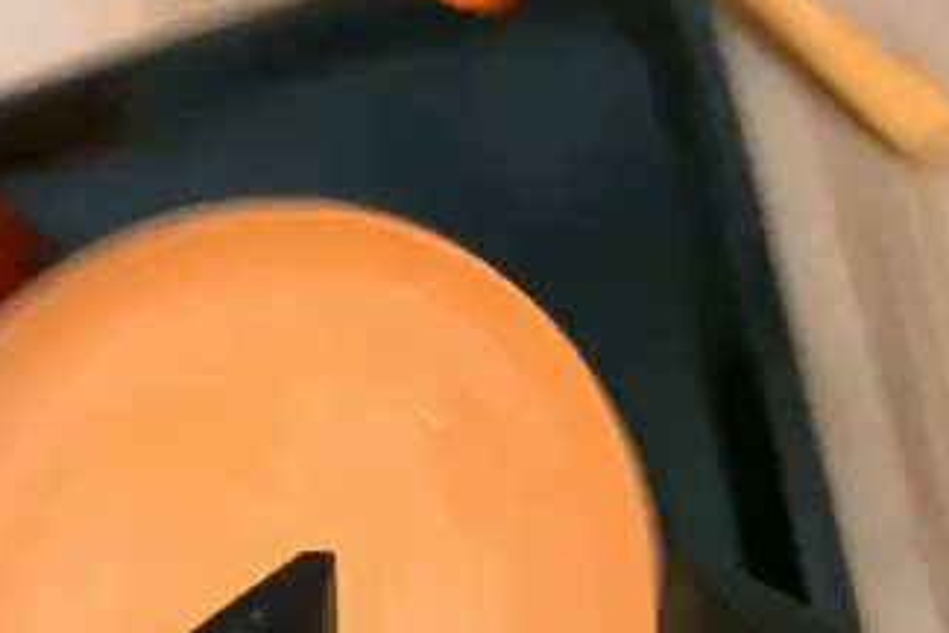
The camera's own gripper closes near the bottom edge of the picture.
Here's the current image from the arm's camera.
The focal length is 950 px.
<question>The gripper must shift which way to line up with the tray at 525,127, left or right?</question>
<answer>Right</answer>
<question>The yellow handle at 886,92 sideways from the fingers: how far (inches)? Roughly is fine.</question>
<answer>5 in right</answer>
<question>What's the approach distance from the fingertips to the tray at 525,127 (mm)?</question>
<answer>229 mm</answer>
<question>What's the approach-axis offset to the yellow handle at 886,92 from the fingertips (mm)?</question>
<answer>188 mm</answer>
